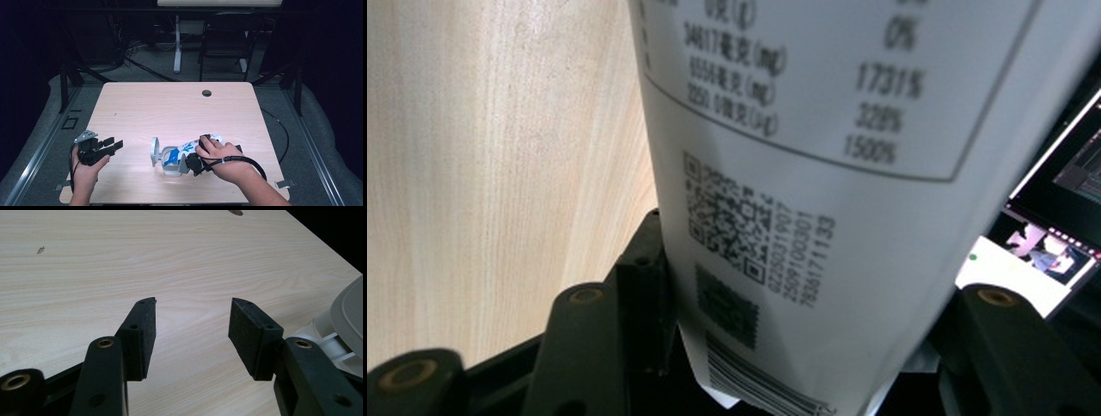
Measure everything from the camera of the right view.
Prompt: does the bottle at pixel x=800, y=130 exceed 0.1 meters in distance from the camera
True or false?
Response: False

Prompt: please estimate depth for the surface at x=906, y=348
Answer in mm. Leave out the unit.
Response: 69

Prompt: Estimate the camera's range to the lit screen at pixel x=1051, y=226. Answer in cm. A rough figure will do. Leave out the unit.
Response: 168

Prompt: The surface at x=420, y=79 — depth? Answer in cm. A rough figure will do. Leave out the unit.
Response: 14

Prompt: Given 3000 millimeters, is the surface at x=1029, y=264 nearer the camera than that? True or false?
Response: True

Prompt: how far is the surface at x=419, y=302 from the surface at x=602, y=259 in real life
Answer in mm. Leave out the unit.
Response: 106

